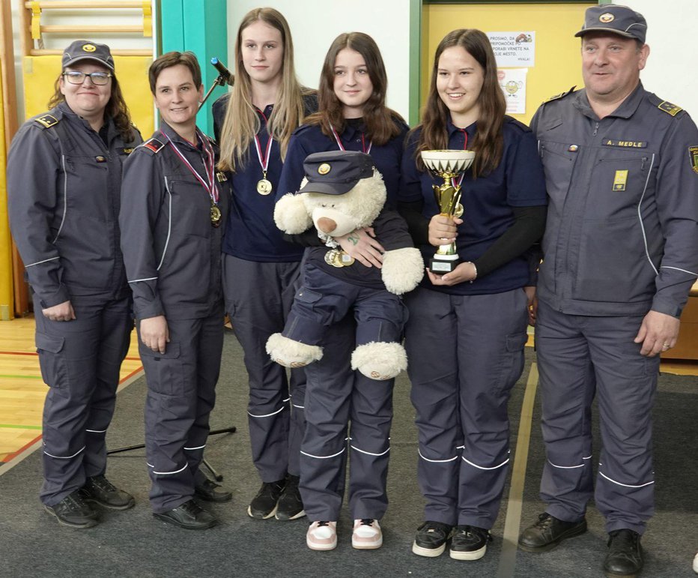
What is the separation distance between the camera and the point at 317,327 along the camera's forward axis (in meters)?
2.35

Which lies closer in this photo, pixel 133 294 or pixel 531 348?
pixel 133 294

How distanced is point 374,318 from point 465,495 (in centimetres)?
63

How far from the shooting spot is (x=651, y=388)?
7.84 ft

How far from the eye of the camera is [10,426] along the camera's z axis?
367 cm

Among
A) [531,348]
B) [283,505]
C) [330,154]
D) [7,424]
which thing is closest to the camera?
[330,154]

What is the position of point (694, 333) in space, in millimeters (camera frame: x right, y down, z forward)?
(1992, 255, 4711)

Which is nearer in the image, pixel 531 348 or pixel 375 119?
pixel 375 119

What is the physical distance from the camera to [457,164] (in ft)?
7.18

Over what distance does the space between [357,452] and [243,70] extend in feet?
4.12

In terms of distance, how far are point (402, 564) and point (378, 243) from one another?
0.96 metres

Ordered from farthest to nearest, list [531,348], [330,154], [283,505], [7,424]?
[531,348], [7,424], [283,505], [330,154]

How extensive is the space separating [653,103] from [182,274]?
1.49 m

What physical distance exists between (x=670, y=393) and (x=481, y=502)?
6.92 feet

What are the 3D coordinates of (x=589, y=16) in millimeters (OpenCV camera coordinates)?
(677, -767, 2299)

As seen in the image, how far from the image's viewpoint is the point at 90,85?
8.52 feet

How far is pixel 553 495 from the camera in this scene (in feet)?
8.48

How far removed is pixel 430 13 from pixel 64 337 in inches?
152

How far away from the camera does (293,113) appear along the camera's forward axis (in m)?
2.60

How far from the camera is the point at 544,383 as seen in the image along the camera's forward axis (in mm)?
2537

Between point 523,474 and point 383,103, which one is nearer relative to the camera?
point 383,103

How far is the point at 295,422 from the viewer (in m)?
2.75

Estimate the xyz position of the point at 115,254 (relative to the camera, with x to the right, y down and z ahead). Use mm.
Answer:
(-757, -112, 2652)
